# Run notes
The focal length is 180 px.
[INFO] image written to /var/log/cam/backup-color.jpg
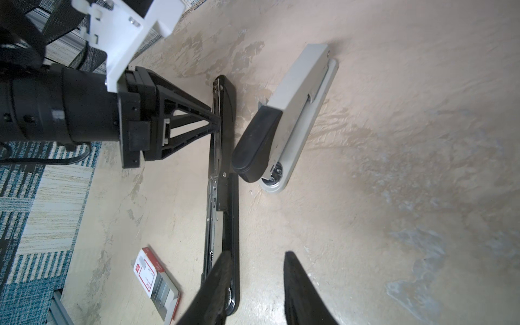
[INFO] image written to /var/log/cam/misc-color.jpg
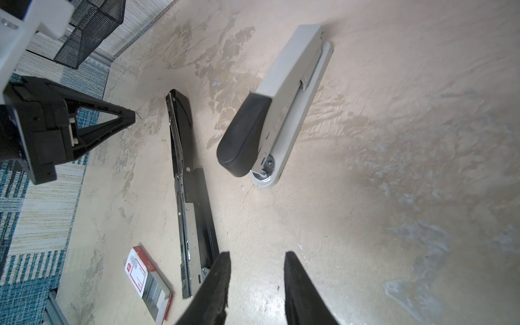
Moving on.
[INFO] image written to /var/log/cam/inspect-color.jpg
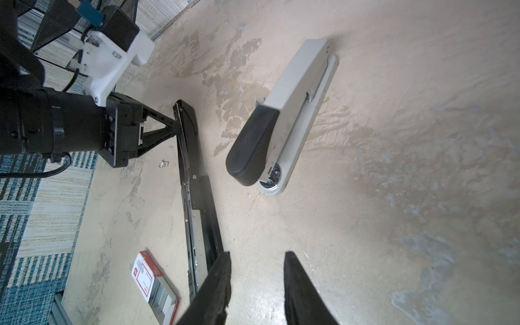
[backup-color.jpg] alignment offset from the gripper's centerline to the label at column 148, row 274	Left 17 centimetres, down 20 centimetres
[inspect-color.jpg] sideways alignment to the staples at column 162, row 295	Left 13 centimetres
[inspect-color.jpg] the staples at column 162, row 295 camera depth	26 centimetres
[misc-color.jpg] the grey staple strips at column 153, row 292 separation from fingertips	25 centimetres
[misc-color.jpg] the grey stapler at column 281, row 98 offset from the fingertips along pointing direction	10 centimetres
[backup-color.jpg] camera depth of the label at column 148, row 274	29 centimetres
